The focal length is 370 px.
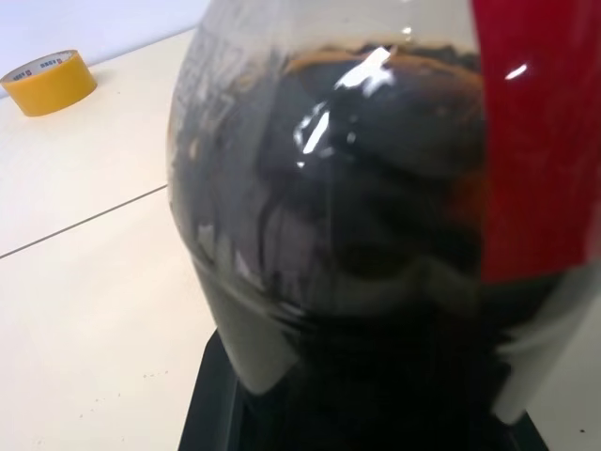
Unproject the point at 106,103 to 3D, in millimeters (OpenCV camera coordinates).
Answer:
(-208, -134, 397)

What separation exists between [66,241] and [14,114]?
1.051 feet

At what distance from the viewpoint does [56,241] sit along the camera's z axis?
0.234 meters

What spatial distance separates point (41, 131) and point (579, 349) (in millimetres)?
473

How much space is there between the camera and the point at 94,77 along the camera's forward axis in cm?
47.0

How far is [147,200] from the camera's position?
0.243 metres

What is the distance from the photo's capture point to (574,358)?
15.1 centimetres

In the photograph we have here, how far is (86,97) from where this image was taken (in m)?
0.424

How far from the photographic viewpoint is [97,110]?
1.276ft

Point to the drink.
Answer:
(376, 236)

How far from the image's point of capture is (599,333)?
0.151 meters

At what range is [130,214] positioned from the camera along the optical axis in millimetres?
238

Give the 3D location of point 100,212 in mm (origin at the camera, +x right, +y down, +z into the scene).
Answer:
(-133, -10, 247)
